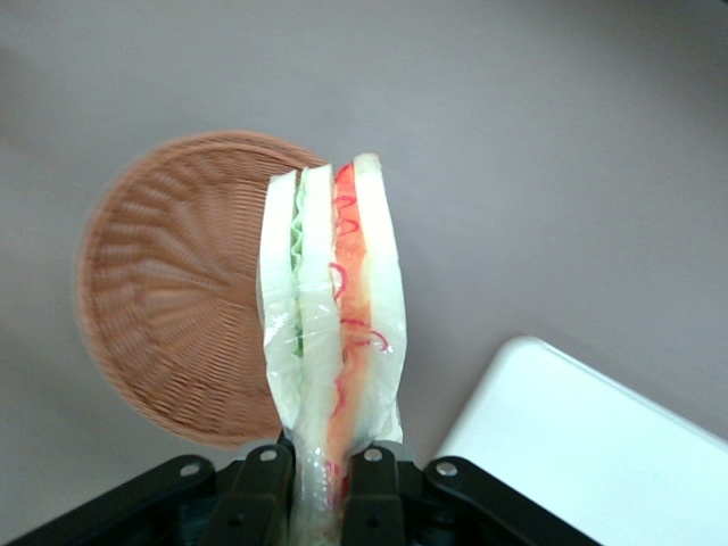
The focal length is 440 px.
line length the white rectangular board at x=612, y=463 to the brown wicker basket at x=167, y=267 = 20.0 in
